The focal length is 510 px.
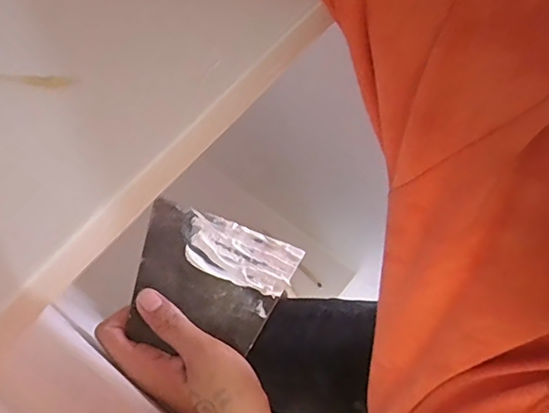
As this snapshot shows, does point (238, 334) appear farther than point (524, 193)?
Yes

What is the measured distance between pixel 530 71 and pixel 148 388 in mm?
268

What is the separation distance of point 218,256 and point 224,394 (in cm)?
9.3

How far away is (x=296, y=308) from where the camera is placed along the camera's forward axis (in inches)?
23.46

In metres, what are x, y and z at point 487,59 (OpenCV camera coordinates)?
(0.063, -0.044, 0.151)

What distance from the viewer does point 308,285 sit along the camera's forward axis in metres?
1.038

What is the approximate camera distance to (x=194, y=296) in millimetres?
344

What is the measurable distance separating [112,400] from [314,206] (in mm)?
809

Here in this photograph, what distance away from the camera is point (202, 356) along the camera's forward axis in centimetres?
30.7

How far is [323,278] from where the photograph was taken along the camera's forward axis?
107.4cm

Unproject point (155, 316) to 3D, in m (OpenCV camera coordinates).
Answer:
(-0.075, 0.070, 0.322)

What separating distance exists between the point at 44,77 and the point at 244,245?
0.711ft

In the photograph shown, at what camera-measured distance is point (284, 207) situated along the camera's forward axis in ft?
3.516

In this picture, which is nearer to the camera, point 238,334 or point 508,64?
point 508,64

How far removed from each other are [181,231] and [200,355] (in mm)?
88

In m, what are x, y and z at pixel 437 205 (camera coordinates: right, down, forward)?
(0.066, -0.001, 0.206)

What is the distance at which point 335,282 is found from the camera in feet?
3.517

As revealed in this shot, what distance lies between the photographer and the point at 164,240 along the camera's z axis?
347 millimetres

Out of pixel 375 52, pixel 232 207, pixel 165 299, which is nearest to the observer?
pixel 375 52

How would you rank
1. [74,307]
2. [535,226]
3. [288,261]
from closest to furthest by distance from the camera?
[535,226]
[288,261]
[74,307]

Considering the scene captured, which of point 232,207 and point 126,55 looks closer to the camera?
point 126,55

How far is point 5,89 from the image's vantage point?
0.521 ft
